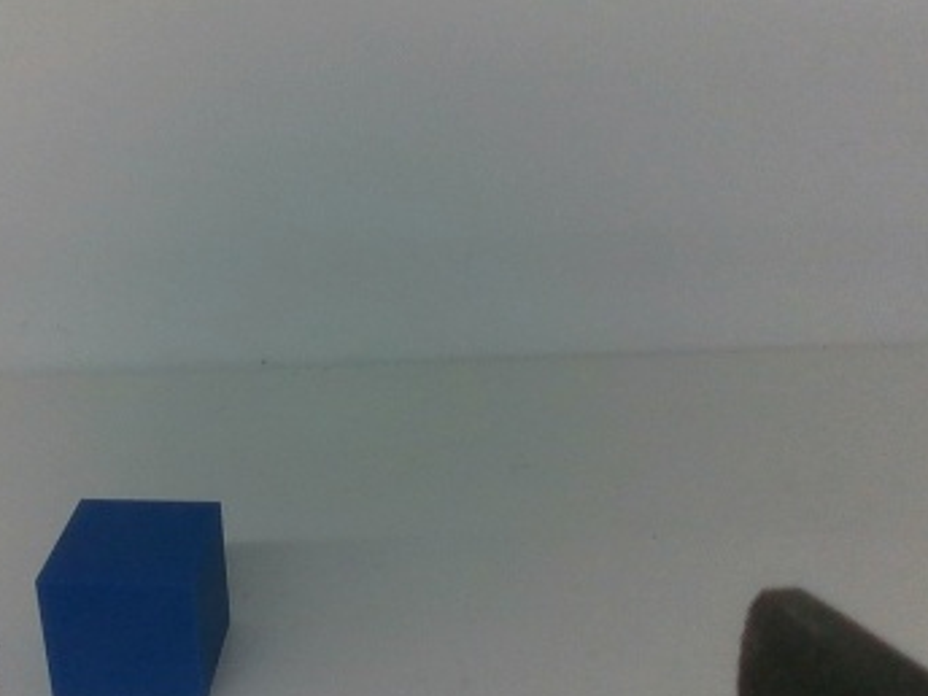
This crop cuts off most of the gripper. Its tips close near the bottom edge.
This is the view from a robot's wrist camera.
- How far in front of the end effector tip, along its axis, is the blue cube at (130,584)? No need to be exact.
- 23 cm from the fingertips.
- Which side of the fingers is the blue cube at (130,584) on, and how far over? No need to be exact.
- For the blue cube at (130,584): 7 cm to the left.
